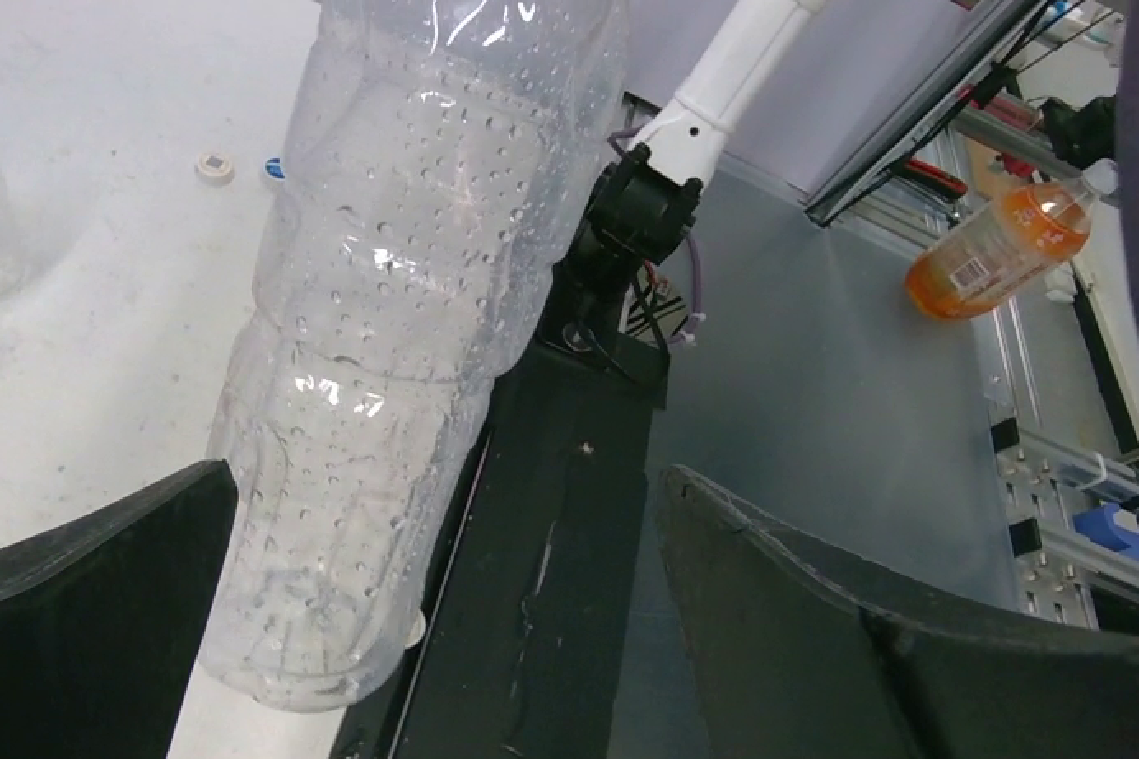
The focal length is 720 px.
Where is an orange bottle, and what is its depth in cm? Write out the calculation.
Position in the image: (1026, 234)
Opposite edges: (994, 202), (1039, 272)
Size in the image = √((1039 - 994)² + (272 - 202)²) = 83 px
Physical size ≈ 8.4 cm
Depth = focal length · physical size / size in the image = 720 · 8.4 / 83 = 72.9 cm
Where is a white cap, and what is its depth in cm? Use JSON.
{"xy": [1098, 181], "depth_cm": 68.4}
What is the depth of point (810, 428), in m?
0.66
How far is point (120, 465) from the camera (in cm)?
45.7
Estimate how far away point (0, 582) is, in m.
0.08
